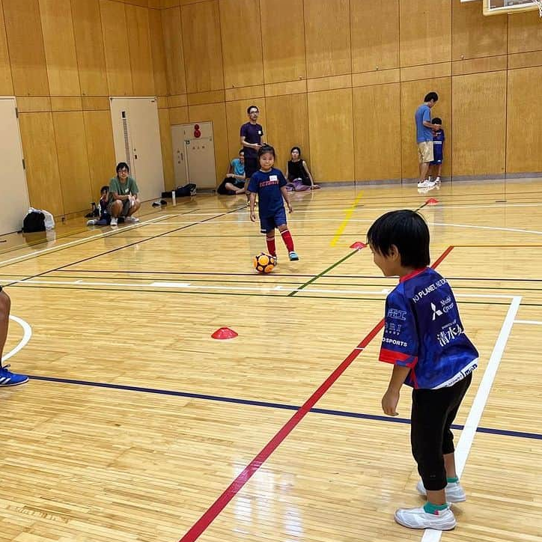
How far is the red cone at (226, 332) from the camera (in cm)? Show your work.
Opposite edges: (211, 335), (237, 334)
Real size ≈ 22.3 cm
Size in the image = √((237 − 211)² + (335 − 334)²) = 26 px
Focal length ≈ 650 px
Distance = focal length × real size / size in the image = 650 × 22.3 / 26 = 557.5 cm
